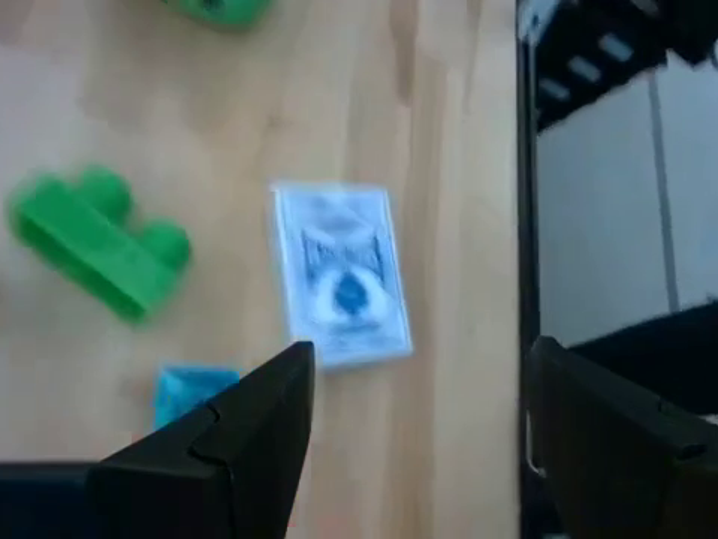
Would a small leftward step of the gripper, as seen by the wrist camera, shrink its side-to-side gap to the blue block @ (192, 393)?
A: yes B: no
A
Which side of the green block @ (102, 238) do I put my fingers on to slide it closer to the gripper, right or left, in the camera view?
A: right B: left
B
